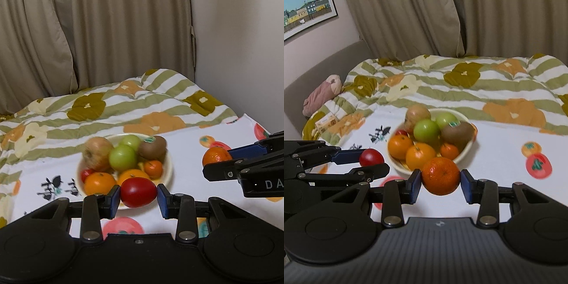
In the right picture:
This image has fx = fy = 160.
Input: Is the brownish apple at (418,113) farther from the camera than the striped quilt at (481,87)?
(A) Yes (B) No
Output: B
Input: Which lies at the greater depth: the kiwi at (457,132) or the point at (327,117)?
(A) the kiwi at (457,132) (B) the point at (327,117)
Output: B
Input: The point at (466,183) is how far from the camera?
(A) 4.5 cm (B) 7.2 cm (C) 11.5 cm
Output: C
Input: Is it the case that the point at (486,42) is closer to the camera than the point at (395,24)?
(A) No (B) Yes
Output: B
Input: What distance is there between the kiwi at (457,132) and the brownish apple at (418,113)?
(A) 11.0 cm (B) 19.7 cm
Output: A
